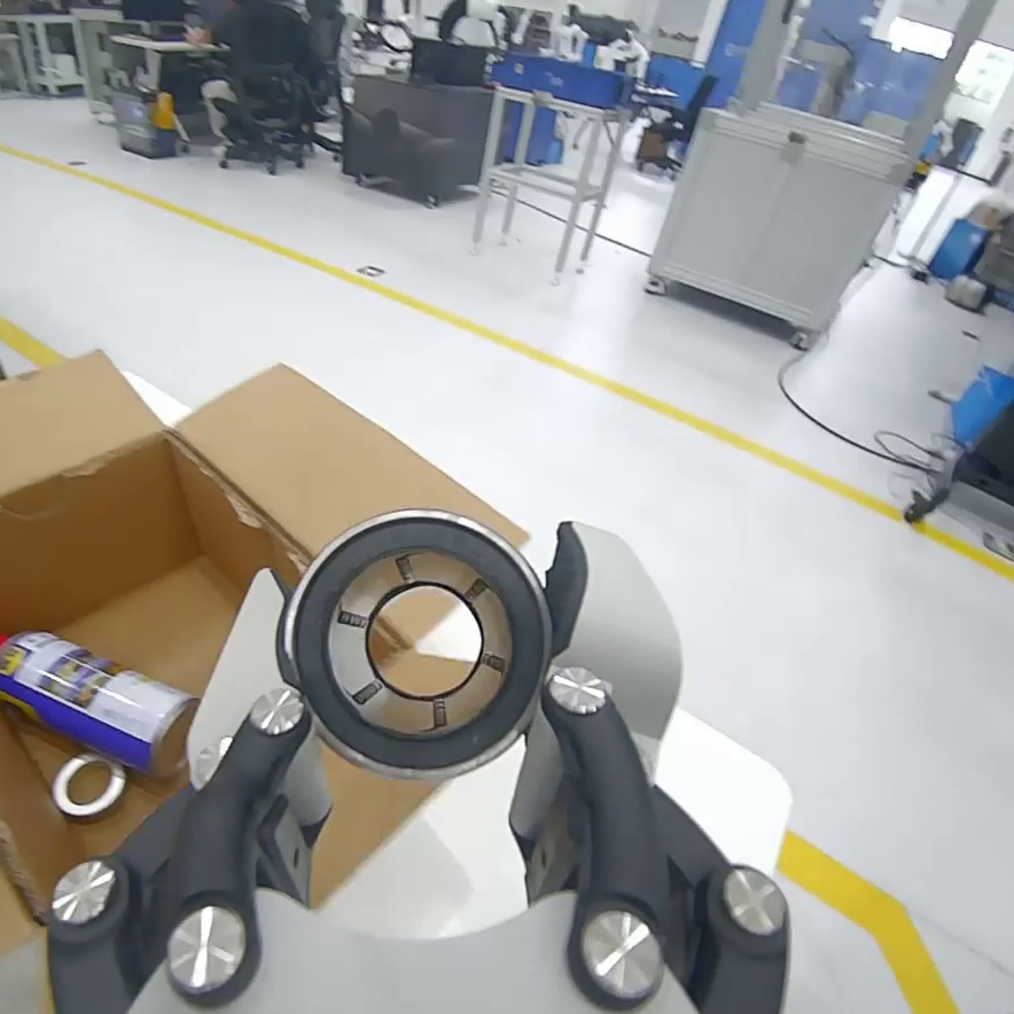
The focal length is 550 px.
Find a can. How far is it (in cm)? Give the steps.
Pixel: (55, 683)
Edges: (64, 734), (99, 656)
Size in the image = √((99 − 64)² + (734 − 656)²) = 85 px
True size ≈ 6.1 cm
Depth = focal length × true size / size in the image = 550 × 6.1 / 85 = 39.5 cm
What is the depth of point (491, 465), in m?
1.834
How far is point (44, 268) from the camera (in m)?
2.440
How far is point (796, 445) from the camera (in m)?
2.124
